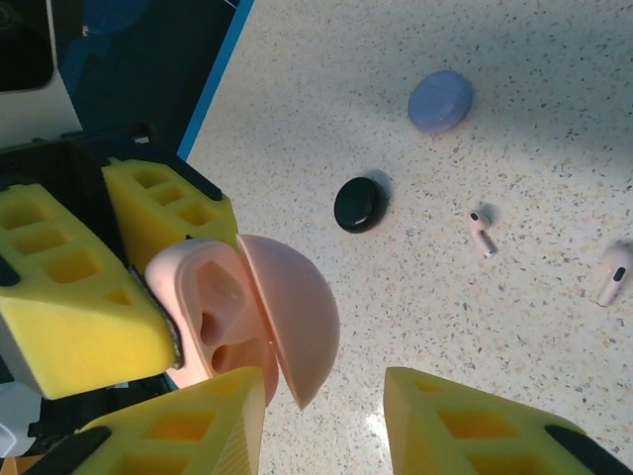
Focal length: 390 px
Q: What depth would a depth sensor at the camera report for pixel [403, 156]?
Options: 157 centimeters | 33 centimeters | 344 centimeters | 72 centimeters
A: 33 centimeters
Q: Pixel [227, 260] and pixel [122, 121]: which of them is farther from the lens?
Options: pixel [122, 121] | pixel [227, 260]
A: pixel [122, 121]
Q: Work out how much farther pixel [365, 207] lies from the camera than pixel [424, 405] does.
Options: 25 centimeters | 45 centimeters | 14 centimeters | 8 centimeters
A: 25 centimeters
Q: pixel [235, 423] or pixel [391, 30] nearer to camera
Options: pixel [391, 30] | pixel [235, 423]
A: pixel [235, 423]
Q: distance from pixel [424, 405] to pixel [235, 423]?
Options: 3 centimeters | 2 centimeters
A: 3 centimeters
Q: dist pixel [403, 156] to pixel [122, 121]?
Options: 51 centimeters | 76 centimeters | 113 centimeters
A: 51 centimeters
